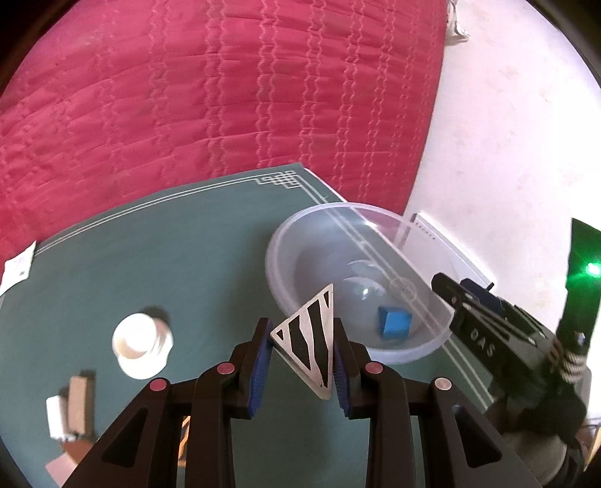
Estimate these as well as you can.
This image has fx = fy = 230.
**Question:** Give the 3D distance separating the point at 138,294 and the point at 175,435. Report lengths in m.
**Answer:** 0.226 m

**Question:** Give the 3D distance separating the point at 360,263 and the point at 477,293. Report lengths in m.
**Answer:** 0.147 m

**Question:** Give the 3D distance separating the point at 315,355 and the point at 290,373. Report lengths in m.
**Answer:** 0.108 m

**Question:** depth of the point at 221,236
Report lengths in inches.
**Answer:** 11.7 in

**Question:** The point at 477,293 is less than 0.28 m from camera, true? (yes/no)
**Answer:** yes

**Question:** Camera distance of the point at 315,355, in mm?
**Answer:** 94 mm

